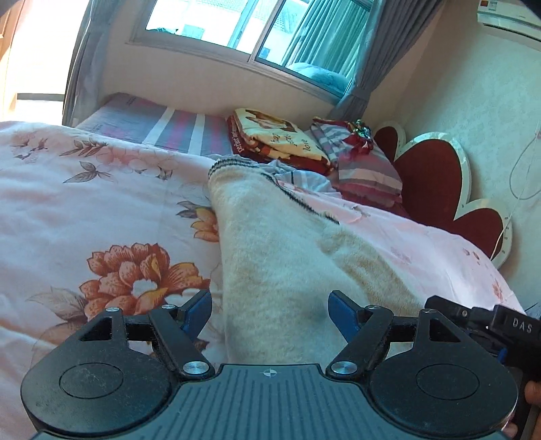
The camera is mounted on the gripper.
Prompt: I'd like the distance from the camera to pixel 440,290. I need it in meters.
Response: Roughly 0.376 meters from the viewpoint.

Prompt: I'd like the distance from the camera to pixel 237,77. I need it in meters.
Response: Roughly 1.431 meters from the viewpoint.

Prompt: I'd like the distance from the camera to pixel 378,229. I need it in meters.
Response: Roughly 0.433 meters from the viewpoint.

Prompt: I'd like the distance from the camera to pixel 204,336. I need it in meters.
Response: Roughly 0.163 meters from the viewpoint.

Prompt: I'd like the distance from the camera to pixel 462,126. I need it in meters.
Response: Roughly 1.180 meters from the viewpoint.

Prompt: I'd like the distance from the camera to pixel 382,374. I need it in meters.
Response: Roughly 0.058 meters from the viewpoint.

